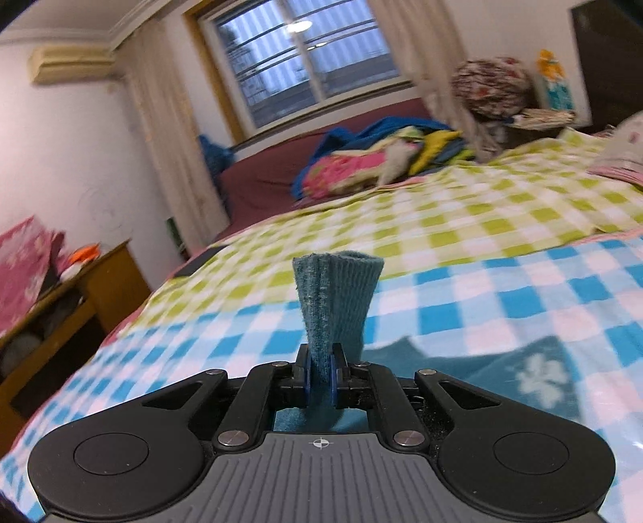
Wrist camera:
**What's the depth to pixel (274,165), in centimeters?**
roughly 199.9 centimeters

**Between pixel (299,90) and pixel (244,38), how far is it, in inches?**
roughly 29.9 inches

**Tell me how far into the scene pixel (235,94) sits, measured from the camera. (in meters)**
roughly 2.076 meters

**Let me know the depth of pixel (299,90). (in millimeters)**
roughly 2019 millimeters

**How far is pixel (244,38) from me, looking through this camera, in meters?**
roughly 1.876 meters

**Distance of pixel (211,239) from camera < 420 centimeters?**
yes

